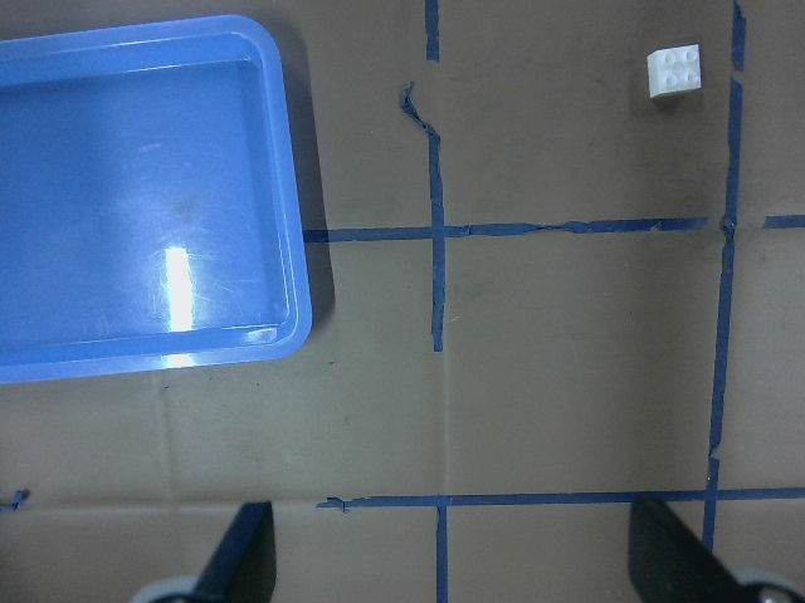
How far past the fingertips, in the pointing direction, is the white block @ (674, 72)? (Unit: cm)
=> Roughly 29.3 cm.
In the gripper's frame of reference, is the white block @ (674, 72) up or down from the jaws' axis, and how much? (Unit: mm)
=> Go 204 mm up.
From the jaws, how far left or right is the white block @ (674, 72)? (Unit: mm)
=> It comes to 189 mm to the right.
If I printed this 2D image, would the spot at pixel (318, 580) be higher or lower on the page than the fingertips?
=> The spot at pixel (318, 580) is lower in the 2D image.
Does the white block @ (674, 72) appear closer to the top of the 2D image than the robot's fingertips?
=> Yes.
